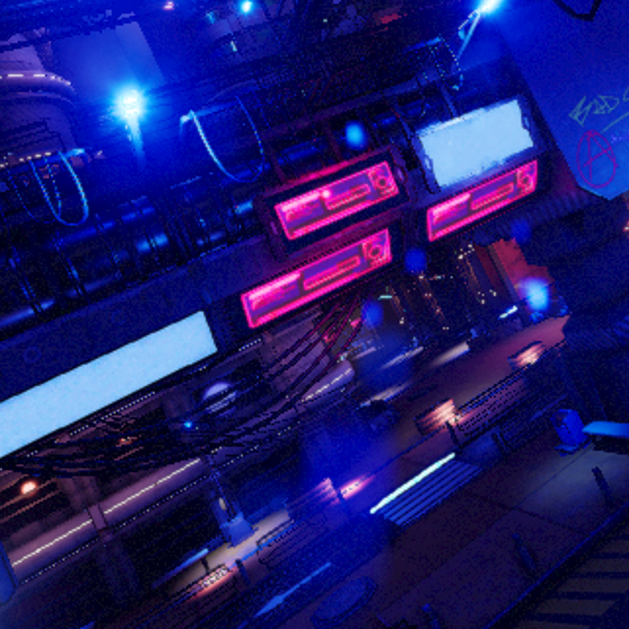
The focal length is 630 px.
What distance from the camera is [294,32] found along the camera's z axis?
102ft

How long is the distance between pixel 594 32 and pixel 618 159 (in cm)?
408

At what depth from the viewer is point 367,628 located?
18.6 meters

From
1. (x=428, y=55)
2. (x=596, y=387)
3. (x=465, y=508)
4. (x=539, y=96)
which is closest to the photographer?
(x=428, y=55)

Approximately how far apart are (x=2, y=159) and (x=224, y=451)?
18734 millimetres

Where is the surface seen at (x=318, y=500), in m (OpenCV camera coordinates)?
(0.53, 8.22, 31.33)

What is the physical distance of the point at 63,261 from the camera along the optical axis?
1366 centimetres

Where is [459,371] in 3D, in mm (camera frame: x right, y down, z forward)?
(10005, 3634, 42688)

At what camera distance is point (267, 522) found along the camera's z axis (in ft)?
110

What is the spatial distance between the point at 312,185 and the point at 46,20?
63.1ft

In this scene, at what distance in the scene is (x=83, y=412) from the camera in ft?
47.1

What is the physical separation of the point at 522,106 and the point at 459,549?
1308 cm

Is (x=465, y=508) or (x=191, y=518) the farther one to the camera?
(x=191, y=518)

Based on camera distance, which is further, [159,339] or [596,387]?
[596,387]

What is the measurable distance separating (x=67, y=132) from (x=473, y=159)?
98.3 feet

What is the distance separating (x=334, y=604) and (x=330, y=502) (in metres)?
10.0

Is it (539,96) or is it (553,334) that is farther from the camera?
(553,334)

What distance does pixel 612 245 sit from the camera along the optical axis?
19.7 m

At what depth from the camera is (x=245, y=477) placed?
34.7 meters

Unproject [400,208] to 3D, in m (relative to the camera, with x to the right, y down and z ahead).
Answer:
(2.10, -2.59, 14.77)

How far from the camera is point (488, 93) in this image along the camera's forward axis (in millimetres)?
16095

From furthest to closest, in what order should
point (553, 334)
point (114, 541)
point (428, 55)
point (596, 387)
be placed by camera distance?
point (553, 334) → point (114, 541) → point (596, 387) → point (428, 55)

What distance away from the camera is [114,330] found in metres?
13.6
